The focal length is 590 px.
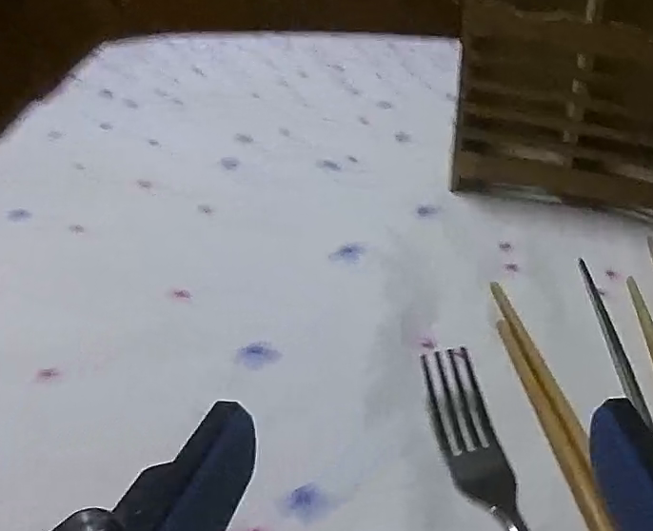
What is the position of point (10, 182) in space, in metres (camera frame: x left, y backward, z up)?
(0.214, -0.352, 0.054)

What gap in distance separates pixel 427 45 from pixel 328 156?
0.295 m

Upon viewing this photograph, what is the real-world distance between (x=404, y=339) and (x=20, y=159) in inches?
11.97

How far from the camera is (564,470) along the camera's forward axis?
18.8 cm

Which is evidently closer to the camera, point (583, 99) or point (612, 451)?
point (612, 451)

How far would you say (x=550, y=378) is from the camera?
22.3 cm

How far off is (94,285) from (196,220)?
7.1 centimetres

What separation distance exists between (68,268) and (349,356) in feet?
0.502

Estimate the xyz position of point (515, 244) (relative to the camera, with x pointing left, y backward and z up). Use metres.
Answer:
(-0.100, -0.300, 0.011)

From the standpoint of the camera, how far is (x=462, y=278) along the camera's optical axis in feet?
0.914

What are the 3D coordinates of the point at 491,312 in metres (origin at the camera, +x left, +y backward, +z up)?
(-0.074, -0.258, -0.022)

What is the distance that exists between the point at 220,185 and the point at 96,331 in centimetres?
13.2

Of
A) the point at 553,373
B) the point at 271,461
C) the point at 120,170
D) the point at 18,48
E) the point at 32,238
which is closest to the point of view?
the point at 271,461

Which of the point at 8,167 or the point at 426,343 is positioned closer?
the point at 426,343

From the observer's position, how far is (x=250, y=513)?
0.180m

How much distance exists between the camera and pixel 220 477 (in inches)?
3.88

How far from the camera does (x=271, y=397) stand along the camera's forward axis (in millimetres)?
220

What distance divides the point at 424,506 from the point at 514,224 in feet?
0.614

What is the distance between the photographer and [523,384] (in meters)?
0.223

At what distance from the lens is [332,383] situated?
225 mm

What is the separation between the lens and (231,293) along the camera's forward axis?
0.269 meters

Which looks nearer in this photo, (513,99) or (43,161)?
(513,99)

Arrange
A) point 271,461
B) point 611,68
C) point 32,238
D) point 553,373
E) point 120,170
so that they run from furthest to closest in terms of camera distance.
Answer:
1. point 120,170
2. point 32,238
3. point 611,68
4. point 553,373
5. point 271,461
